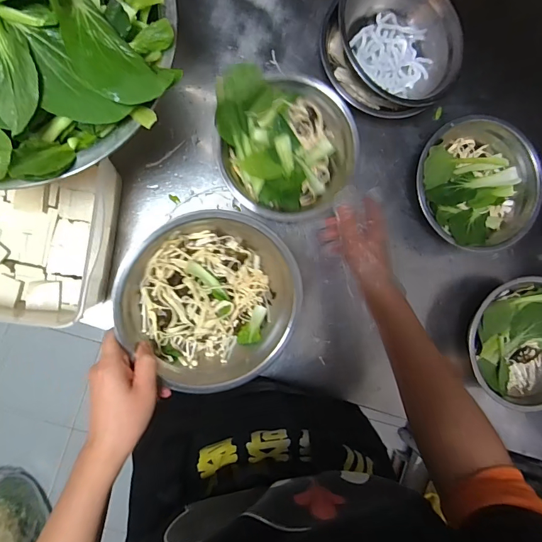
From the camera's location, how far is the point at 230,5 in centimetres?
54.0

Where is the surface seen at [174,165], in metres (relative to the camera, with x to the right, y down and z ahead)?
(-0.138, -0.152, 0.533)

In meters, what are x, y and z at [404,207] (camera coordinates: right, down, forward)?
(0.209, -0.100, 0.581)

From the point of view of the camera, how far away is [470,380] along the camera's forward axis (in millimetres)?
568

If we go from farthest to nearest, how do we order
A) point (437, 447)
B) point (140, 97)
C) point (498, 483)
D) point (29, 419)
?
point (29, 419), point (437, 447), point (498, 483), point (140, 97)

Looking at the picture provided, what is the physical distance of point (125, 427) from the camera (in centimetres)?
33.9

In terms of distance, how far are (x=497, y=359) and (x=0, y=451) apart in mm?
1508

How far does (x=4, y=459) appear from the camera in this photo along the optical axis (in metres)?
1.25

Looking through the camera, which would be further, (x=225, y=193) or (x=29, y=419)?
(x=29, y=419)

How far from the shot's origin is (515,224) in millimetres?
558

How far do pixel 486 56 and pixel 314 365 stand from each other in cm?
64.9

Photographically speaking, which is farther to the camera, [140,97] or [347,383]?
[347,383]

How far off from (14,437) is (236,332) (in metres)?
1.27

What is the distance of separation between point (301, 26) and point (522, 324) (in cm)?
56.5

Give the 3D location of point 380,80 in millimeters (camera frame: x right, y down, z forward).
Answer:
(158, -273, 535)

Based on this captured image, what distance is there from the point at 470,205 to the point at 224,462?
489 millimetres

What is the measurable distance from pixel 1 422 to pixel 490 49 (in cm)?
170.8

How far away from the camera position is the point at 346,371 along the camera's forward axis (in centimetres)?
59.7

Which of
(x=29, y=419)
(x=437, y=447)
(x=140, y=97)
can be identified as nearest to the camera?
(x=140, y=97)

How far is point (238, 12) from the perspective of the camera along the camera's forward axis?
538 mm

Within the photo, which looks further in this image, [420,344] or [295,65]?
[295,65]

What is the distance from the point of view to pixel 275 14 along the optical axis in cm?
55.2

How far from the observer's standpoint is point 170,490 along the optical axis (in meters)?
0.35
